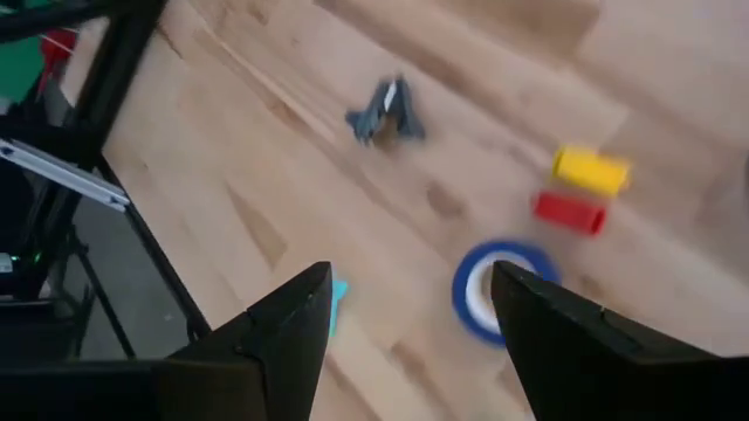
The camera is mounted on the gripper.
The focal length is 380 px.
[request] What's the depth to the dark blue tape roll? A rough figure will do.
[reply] About 22 cm.
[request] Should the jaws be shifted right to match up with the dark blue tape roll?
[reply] Yes.
